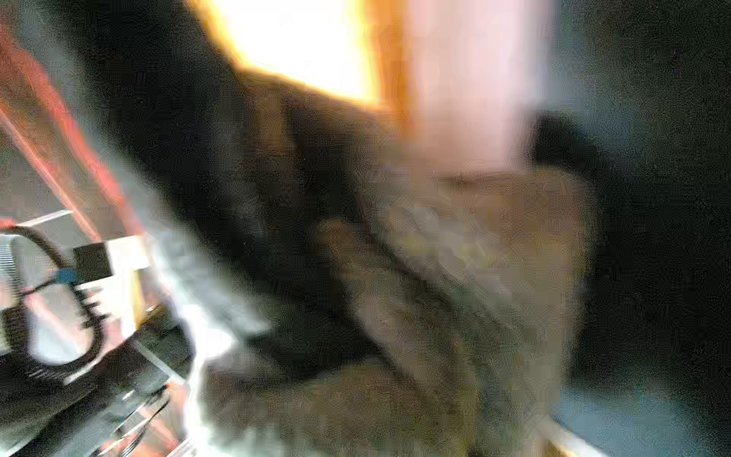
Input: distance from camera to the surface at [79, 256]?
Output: I'd say 240 mm.
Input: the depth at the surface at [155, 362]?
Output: Roughly 234 mm.
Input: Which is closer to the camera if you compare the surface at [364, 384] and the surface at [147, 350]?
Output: The surface at [364, 384] is closer to the camera.
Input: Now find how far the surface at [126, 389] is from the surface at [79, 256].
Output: That's roughly 124 mm.
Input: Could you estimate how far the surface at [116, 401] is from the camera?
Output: Around 223 mm.
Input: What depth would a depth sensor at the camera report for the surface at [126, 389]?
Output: The surface at [126, 389] sits about 227 mm away.
